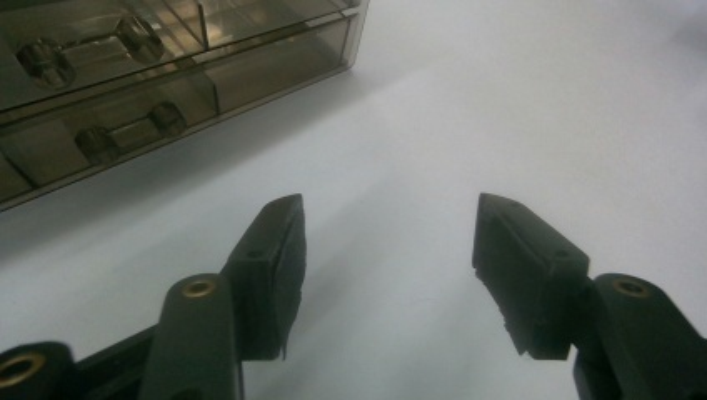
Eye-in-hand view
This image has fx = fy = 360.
**Camera-to-surface at [324, 322] range (centimetres)? Leave out the unit.**
13.2

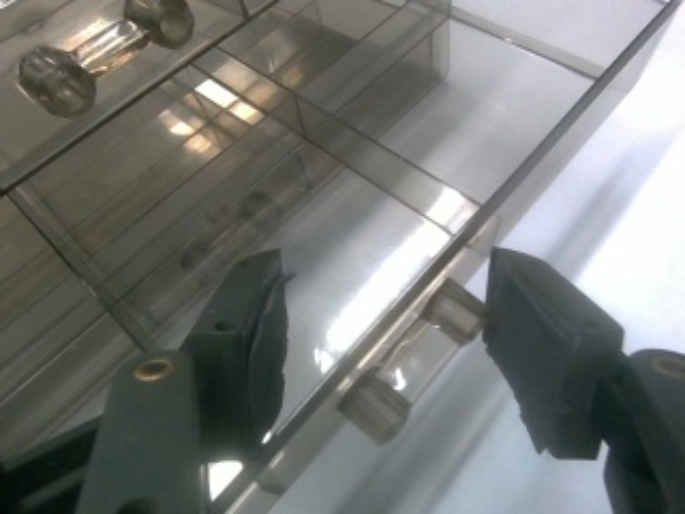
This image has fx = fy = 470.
**Camera-to-surface at [262, 262] range (centimetres)? Leave out the unit.**
9.3

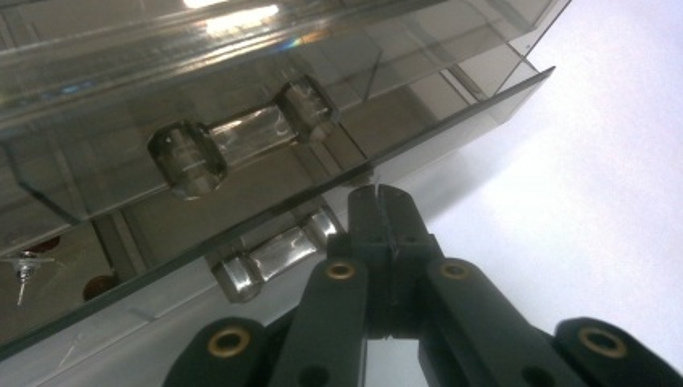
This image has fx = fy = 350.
**Camera-to-surface at [303, 366] range (centimetres)? Leave out the unit.**
4.8

